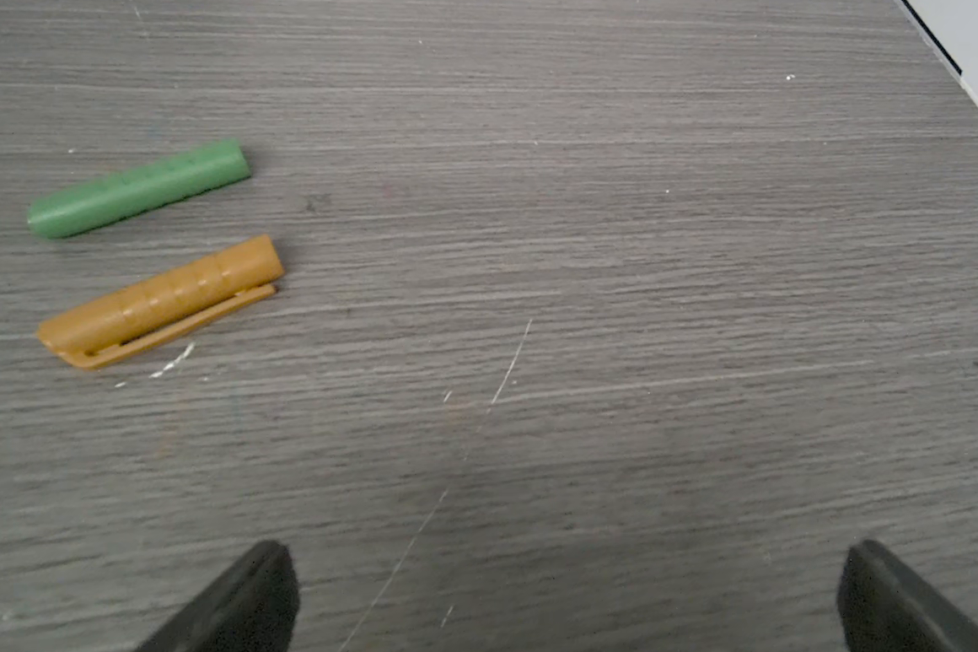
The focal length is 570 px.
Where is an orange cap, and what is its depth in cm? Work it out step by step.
Position in the image: (137, 317)
Edges: (150, 279), (174, 336)
Apparent span = √((174 − 150)² + (336 − 279)²) = 62 px
Physical span ≈ 1.6 cm
Depth = focal length × physical span / apparent span = 570 × 1.6 / 62 = 14.7 cm
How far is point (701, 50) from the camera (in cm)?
28.5
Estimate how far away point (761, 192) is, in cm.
23.1
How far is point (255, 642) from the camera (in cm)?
8.3
